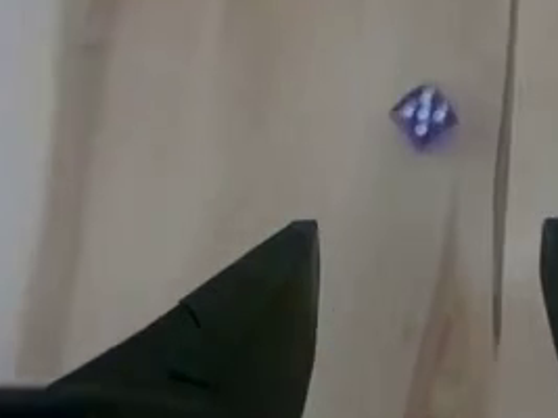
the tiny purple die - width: 1.6 centimeters
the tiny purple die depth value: 18.8 centimeters
